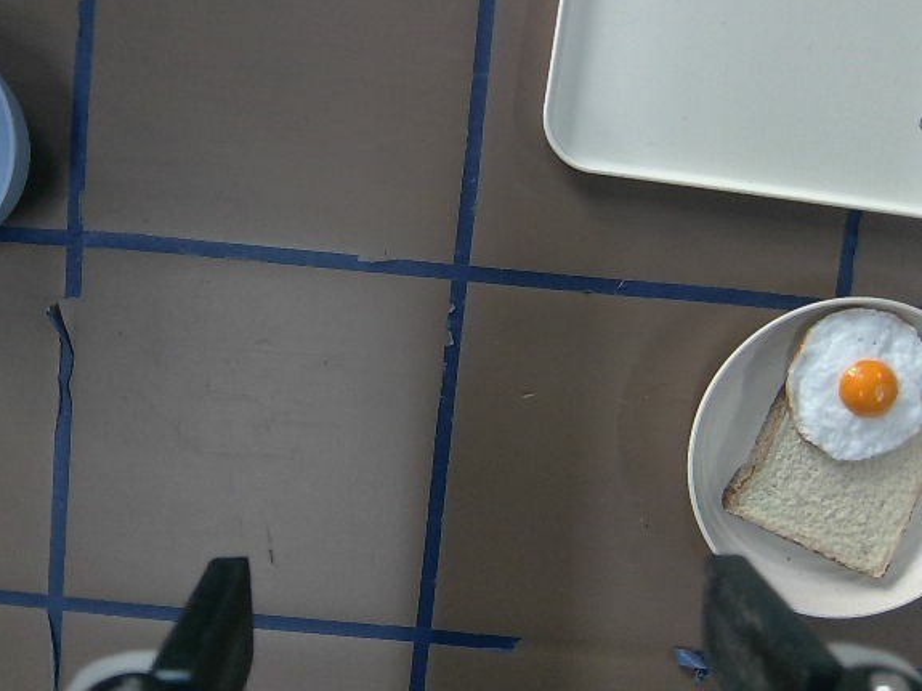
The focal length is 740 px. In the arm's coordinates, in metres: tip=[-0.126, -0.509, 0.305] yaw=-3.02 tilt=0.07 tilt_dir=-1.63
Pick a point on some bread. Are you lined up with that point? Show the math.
Bread: at (845, 510)
Spot straight below the gripper: (431, 377)
Gap right in the picture ≈ 0.253 m
Gap up in the picture ≈ -0.086 m
Picture right, in the arm's axes = (cos(yaw), sin(yaw)) = (cos(-3.02), sin(-3.02)) = (-0.993, -0.121)
Picture up, in the arm's axes = (-sin(yaw), cos(yaw)) = (0.121, -0.993)
Move = gap right * picture right + gap up * picture up = 0.253 * (-0.993, -0.121) + (-0.086) * (0.121, -0.993) = (-0.262, 0.055) m
Target = tip + move = (-0.126, -0.509) + (-0.262, 0.055) = (-0.388, -0.454) m
Distance to move = sqrt((-0.262)^2 + 0.055^2) = 0.268 m
Lined up (within 0.02 m)? 0.268 >= 0.02, so no
